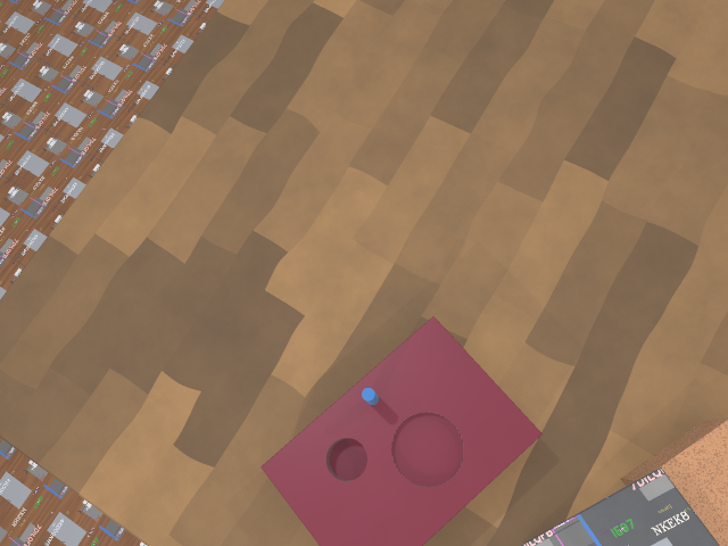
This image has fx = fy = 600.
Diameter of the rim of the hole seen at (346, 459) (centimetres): 3.1
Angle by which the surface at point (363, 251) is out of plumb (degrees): 90
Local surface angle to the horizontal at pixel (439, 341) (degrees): 0
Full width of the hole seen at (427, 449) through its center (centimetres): 5.4
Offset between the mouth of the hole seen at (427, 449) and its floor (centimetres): 0.7
